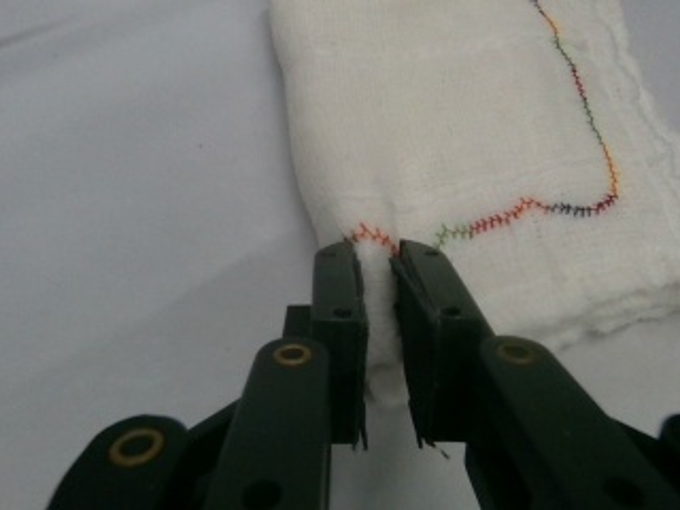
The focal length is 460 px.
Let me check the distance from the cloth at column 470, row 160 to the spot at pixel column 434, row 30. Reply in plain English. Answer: Around 0.048 m, point to point.
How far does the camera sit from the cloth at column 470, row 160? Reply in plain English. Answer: It's about 0.127 m away.
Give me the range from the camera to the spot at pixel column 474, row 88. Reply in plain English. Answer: Depth: 0.139 m.
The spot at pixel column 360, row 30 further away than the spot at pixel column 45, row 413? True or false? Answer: True
